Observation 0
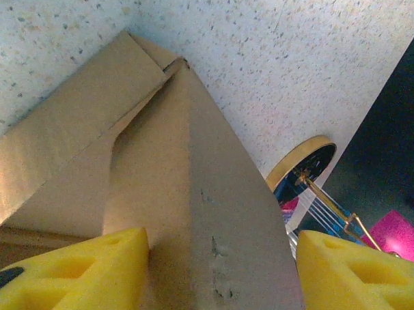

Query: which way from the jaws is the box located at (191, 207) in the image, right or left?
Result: left
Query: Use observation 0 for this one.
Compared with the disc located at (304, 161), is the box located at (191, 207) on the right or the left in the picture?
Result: left
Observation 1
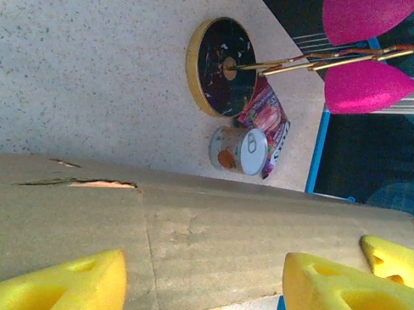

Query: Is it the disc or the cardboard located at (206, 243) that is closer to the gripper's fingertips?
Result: the cardboard
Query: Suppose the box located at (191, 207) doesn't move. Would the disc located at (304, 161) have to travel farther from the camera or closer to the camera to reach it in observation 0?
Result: closer
